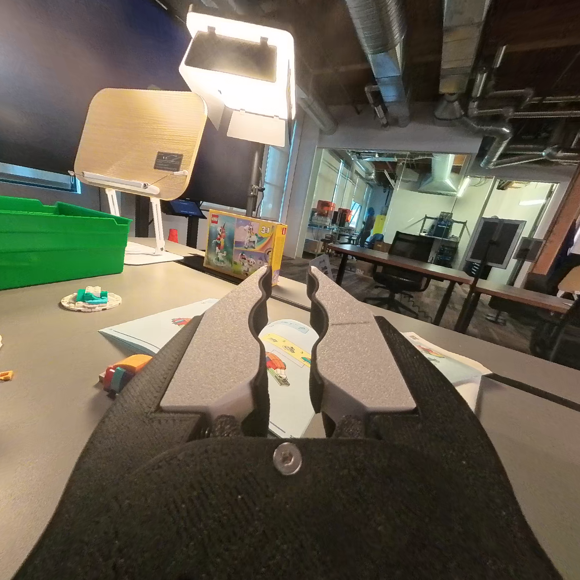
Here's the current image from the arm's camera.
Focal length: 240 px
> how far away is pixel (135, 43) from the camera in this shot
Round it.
50 in.
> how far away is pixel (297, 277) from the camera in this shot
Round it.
156 in.
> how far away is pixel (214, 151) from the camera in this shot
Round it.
72 in.
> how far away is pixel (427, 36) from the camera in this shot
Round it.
117 in.
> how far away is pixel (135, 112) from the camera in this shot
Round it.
22 in.
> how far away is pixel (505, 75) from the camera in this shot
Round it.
126 in.
